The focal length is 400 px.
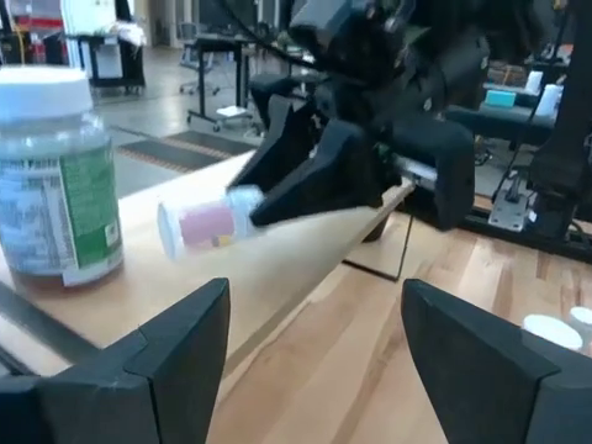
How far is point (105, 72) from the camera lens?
16.690 feet

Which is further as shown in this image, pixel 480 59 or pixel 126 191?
pixel 126 191

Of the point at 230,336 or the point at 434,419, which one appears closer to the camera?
the point at 230,336

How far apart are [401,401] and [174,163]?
3150 mm

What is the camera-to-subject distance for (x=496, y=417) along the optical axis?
68mm

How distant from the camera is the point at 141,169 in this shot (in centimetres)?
307.2

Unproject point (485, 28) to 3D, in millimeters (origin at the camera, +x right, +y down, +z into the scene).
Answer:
(132, -135, 284)

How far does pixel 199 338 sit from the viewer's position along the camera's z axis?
0.077 m

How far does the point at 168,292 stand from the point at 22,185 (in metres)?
0.092

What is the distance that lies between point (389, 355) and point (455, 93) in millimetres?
255

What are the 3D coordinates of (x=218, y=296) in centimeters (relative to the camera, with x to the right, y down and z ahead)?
(-1.8, 1.7, 9.1)

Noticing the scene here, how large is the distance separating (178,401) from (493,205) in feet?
2.475

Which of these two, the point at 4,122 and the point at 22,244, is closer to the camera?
the point at 4,122

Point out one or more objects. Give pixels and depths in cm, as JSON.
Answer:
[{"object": "vial", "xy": [206, 225], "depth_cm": 22.6}]

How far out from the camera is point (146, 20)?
5.397 meters

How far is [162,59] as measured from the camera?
220.20 inches

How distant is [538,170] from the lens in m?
0.592

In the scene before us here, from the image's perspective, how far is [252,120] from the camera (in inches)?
175.75
